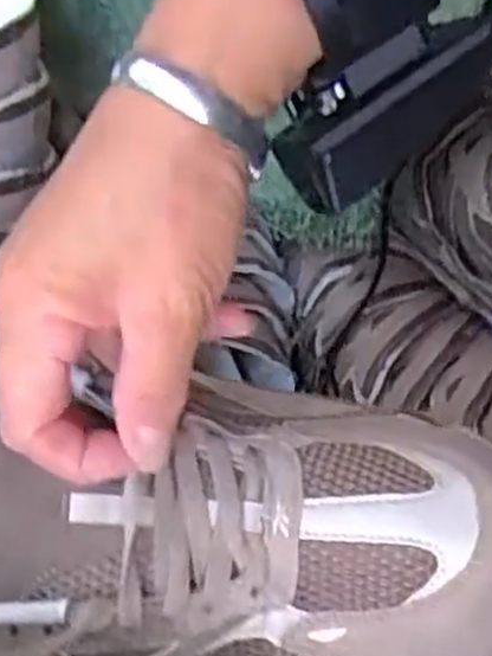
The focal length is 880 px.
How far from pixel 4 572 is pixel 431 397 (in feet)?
1.68

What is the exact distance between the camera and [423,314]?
2.452ft

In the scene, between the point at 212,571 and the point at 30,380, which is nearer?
the point at 30,380

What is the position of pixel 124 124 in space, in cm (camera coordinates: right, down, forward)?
(-3.3, -5.4, 24.5)

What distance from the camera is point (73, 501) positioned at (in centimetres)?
28.4

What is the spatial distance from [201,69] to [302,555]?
0.491 ft

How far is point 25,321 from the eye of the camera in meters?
0.25

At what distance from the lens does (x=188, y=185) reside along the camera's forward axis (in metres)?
0.25

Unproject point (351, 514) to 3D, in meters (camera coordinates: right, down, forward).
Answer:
(0.034, 0.060, 0.285)

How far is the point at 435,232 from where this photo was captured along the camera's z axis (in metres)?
0.69

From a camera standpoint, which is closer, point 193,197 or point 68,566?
point 193,197

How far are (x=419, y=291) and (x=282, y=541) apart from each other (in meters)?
0.51

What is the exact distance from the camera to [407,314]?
29.31 inches

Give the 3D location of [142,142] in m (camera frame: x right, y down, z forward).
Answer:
(-0.028, -0.049, 0.244)

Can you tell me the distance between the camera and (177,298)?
25.0 cm

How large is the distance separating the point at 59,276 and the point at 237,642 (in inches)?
5.42

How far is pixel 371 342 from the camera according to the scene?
28.78 inches

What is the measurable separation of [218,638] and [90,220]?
144 millimetres

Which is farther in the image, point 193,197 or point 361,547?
point 361,547

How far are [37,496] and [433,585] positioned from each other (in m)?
0.13

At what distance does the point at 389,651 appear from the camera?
28.4 centimetres
